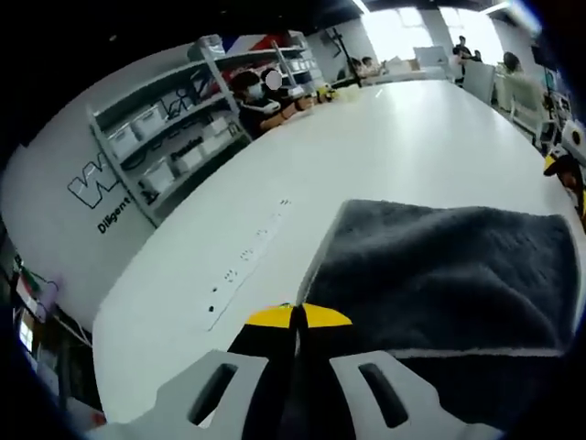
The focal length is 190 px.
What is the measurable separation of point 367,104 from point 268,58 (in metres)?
3.27

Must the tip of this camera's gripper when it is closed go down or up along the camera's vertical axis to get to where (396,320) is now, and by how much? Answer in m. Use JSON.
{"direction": "down", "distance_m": 0.030}

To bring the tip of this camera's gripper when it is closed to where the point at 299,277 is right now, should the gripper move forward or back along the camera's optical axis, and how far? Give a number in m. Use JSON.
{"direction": "forward", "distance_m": 0.104}

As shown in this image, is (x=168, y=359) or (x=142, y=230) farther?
(x=142, y=230)

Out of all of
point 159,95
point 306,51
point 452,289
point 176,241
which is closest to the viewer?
point 452,289

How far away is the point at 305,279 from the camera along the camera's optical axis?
217 millimetres

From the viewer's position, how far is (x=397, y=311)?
0.13m

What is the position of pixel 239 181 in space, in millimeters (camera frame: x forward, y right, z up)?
(584, -177, 117)

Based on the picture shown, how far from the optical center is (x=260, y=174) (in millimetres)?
549

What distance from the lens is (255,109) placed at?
1233 mm

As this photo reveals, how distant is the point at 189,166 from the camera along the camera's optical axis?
178.7 centimetres

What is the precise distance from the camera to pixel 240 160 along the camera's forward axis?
0.80 m

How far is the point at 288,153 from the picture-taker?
59.3cm

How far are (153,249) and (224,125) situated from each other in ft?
6.44

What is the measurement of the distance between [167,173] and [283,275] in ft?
6.55

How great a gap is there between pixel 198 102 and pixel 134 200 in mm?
1608

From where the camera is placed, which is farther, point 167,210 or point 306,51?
point 306,51

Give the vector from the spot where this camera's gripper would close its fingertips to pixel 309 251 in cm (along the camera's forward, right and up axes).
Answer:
(12.8, 2.1, 0.8)

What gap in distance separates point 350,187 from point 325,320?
0.27 metres

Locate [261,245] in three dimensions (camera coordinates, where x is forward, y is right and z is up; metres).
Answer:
(0.304, -0.055, -0.041)

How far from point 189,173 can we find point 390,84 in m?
2.02

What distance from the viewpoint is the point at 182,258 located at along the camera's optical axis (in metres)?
0.38

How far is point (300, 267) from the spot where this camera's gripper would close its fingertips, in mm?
116

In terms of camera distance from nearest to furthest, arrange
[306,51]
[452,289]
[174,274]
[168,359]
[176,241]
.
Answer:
[452,289] < [168,359] < [174,274] < [176,241] < [306,51]

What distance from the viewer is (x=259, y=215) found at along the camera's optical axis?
1.229ft

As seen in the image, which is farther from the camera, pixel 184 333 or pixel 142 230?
pixel 142 230

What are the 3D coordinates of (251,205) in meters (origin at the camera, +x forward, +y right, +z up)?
(0.422, -0.099, 0.030)
